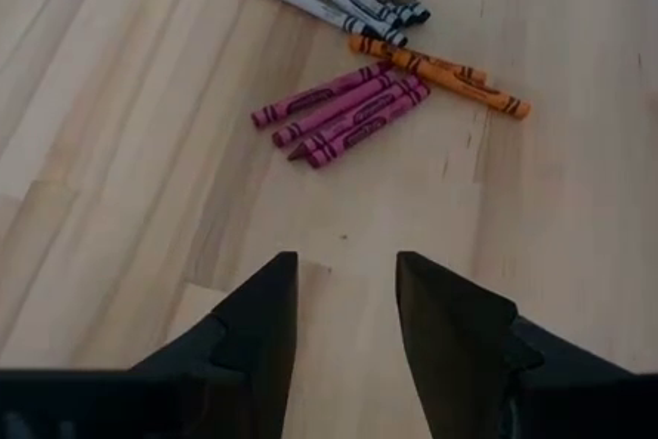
Spin the picture half a turn in its own plane. Which side of the orange crayons @ (439, 74) is the pink crayons @ (339, 107) on then, left or right?
Options: left | right
=> right
Seen from the camera, in which direction would pushing the pink crayons @ (339, 107) sideways first bring it nearer to the orange crayons @ (439, 74): left or right?
Options: left | right
=> right
